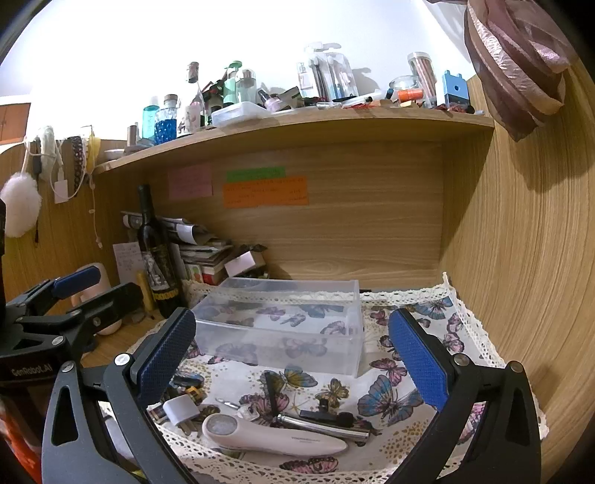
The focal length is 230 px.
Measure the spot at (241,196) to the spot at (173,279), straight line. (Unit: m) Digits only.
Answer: 0.25
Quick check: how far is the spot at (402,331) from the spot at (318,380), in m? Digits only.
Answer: 0.23
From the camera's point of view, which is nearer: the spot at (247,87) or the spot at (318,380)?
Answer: spot at (318,380)
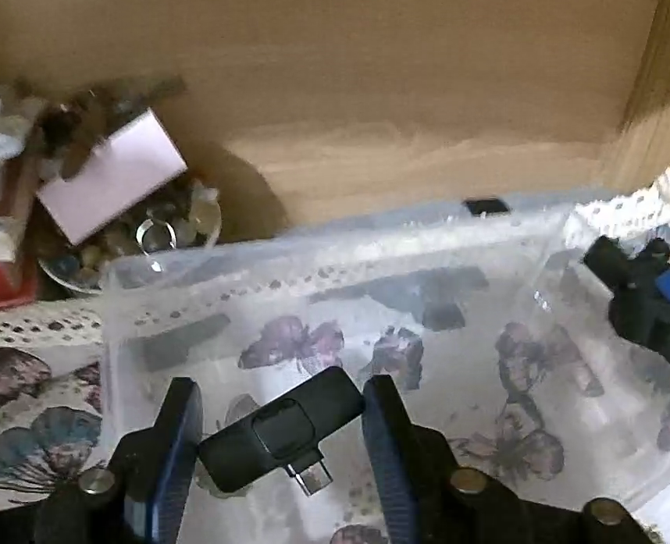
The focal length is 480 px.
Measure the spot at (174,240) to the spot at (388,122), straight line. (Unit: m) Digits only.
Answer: 0.18
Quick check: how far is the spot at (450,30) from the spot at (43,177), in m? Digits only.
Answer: 0.27
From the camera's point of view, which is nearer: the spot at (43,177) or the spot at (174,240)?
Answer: spot at (43,177)
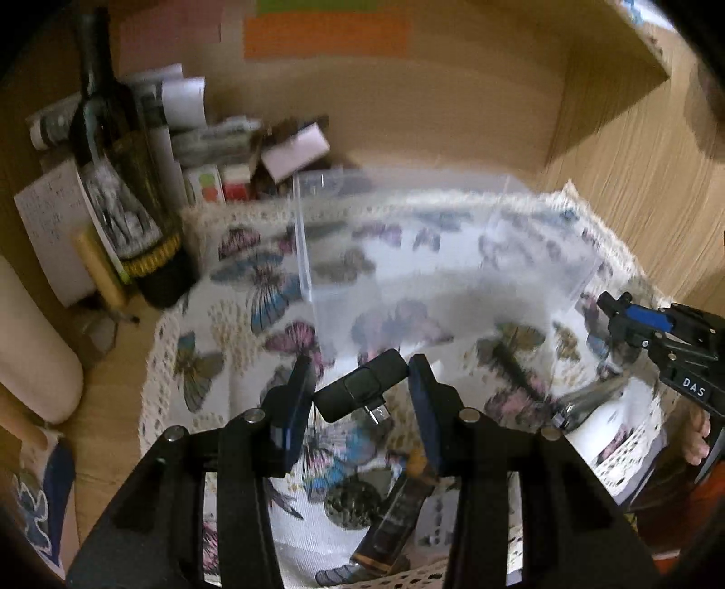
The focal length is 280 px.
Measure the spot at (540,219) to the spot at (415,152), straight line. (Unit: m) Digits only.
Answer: 0.21
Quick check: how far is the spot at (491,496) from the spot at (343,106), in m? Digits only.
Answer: 0.39
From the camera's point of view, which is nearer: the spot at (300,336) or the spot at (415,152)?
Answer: spot at (300,336)
